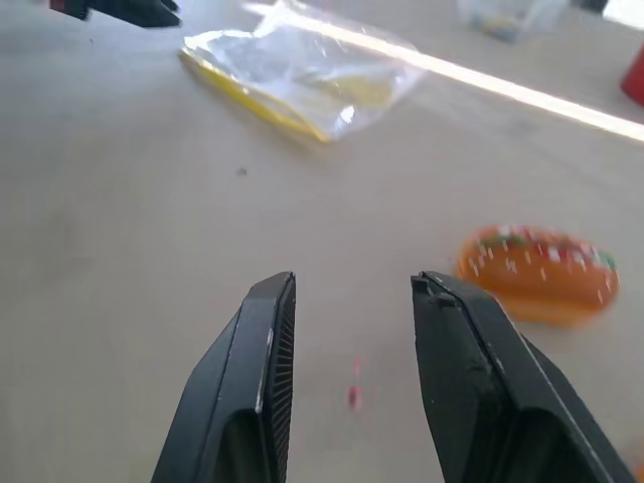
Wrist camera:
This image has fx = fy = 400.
Is the snack more than 0.9 inches in width? Answer yes or no.
Yes.
Along whichever side is longest, how long is the snack, in inches? Leave out the unit.
3.1
